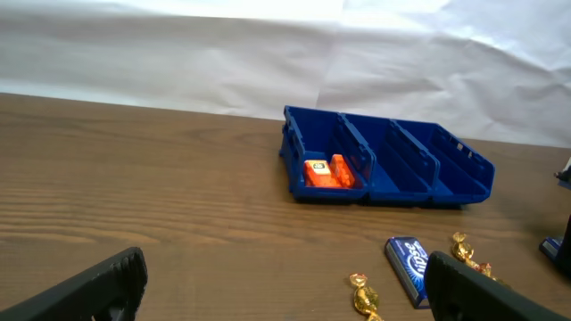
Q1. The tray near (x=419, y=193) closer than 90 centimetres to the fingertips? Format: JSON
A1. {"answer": true}

